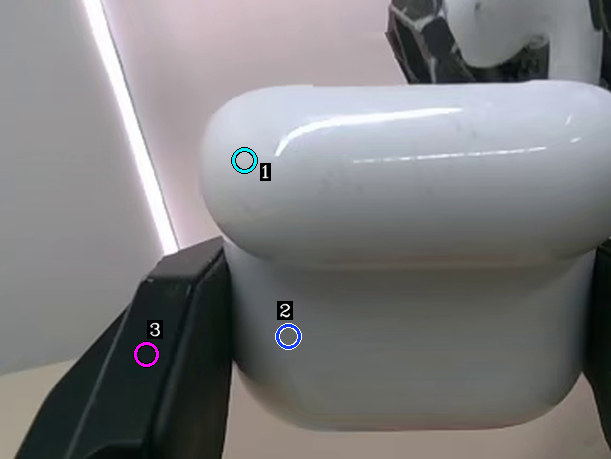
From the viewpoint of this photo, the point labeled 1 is 8 centimeters away.
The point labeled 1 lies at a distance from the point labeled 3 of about 2 centimeters.
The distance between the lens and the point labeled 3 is 7 centimeters.
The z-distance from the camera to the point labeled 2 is 9 centimeters.
